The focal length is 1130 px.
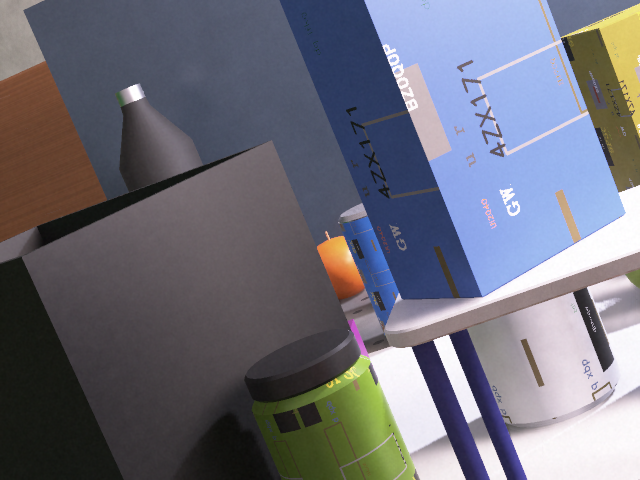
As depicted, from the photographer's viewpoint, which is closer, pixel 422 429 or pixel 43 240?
pixel 422 429

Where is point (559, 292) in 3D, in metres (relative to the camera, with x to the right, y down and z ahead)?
(0.097, 0.021, 0.457)

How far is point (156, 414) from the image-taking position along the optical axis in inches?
25.01

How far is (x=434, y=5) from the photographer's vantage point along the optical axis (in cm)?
46.9

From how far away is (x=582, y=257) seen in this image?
47.0cm

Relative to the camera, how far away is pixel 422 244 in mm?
492

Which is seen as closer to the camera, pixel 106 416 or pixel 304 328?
pixel 106 416

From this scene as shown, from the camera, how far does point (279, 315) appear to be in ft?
2.331

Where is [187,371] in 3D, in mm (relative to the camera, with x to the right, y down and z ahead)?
(-77, 76, 655)

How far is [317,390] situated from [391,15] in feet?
0.781

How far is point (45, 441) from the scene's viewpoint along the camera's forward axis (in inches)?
25.76

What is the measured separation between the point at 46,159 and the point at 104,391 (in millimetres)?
1193

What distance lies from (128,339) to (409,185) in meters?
0.223

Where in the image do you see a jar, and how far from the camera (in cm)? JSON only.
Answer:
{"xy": [327, 412], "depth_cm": 61.7}

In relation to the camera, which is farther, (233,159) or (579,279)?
(233,159)

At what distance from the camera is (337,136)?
1.684 feet

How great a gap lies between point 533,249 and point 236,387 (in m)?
0.253

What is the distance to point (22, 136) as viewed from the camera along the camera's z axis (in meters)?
1.748
